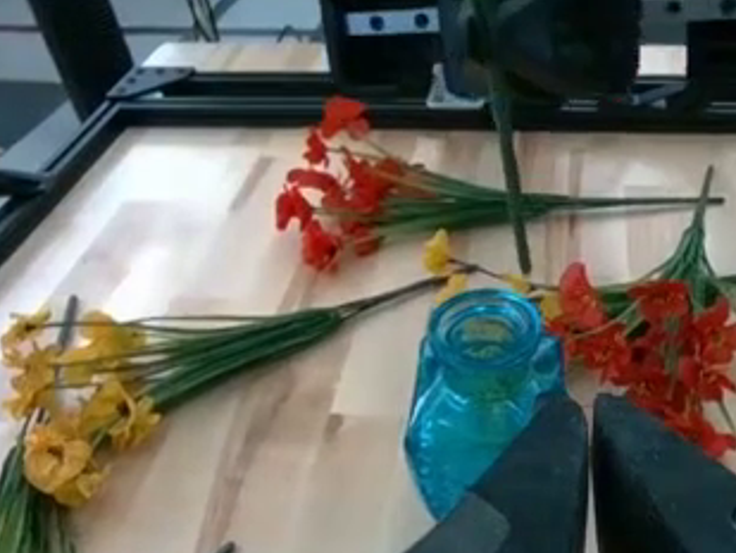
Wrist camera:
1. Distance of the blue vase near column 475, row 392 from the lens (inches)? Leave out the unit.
12.1
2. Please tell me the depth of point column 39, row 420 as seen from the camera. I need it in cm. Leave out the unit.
44.2
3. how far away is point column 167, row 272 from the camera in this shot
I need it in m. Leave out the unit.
0.579
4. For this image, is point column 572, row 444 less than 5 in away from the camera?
yes
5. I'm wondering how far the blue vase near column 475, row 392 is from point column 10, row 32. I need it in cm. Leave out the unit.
360.5
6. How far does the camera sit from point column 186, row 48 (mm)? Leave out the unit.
859
